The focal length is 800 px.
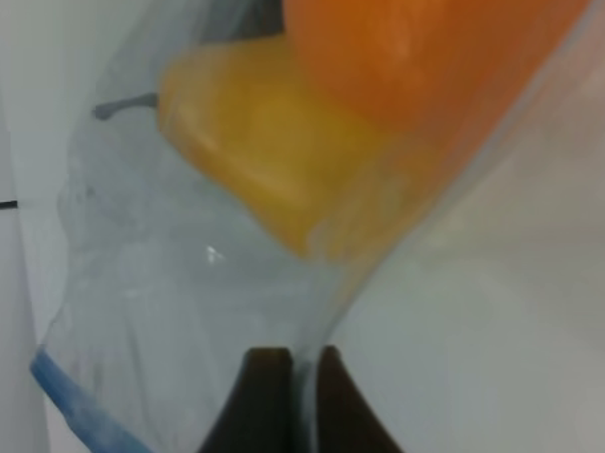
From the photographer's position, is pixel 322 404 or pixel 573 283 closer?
pixel 322 404

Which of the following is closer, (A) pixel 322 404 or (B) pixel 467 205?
(A) pixel 322 404

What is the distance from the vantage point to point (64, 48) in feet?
1.818

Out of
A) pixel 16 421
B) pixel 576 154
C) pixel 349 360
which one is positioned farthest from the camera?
pixel 16 421

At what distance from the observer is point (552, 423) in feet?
0.790

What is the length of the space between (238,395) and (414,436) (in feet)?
0.675

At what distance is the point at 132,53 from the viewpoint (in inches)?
18.00

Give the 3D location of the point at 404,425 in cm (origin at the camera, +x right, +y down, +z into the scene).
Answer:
(3.7, 7.2, 29.7)

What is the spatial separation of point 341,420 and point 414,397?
202mm

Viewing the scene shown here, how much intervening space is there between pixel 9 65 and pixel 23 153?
7.5 cm

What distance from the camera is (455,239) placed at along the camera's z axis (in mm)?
260

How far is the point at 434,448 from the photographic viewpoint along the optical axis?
285 millimetres

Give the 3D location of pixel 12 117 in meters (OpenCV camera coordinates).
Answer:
(-0.252, -0.095, 0.685)

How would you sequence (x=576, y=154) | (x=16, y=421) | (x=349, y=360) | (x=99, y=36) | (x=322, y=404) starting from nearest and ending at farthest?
(x=322, y=404) → (x=576, y=154) → (x=349, y=360) → (x=99, y=36) → (x=16, y=421)

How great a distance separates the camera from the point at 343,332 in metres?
0.314

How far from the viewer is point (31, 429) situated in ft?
2.441

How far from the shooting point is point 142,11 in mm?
439

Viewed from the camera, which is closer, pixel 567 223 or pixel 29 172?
pixel 567 223

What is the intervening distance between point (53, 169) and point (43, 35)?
0.331 ft

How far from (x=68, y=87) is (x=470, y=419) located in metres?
0.396

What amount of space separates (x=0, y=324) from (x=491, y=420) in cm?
57.3

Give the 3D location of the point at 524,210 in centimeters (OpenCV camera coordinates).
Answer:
(6.4, -0.5, 23.7)

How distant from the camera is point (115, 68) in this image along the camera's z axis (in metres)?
0.482
